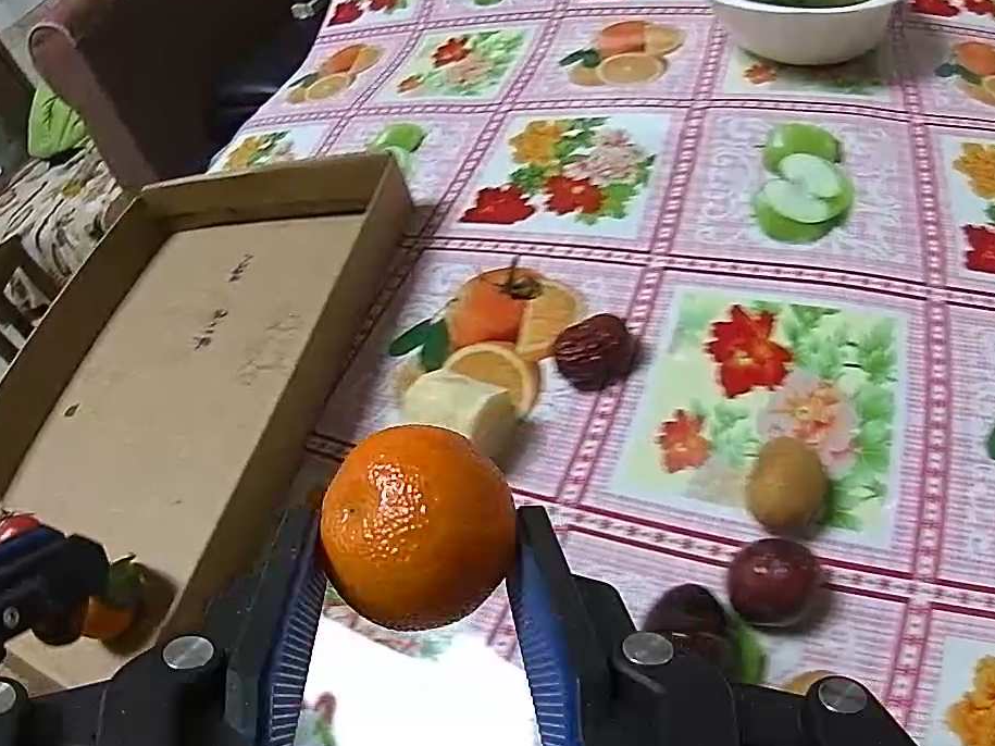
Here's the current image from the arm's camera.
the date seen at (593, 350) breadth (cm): 3.2
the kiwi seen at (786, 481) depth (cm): 17.1
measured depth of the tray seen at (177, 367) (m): 0.342
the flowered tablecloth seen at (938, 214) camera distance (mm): 223
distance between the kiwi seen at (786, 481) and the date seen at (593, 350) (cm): 8.8
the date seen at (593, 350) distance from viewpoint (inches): 9.4
